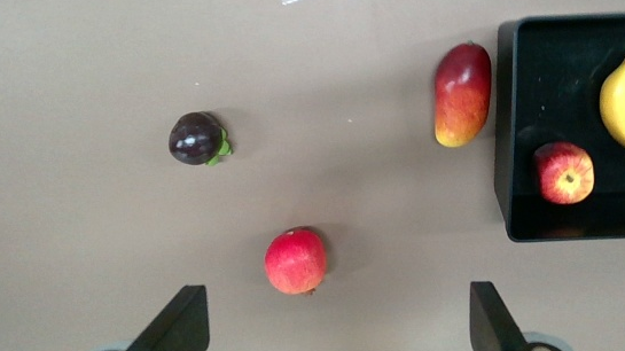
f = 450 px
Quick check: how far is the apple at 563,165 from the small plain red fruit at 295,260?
around 0.337 m
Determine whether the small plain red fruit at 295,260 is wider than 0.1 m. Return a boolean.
false
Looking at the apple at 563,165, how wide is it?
around 0.061 m
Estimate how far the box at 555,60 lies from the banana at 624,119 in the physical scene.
around 0.106 m
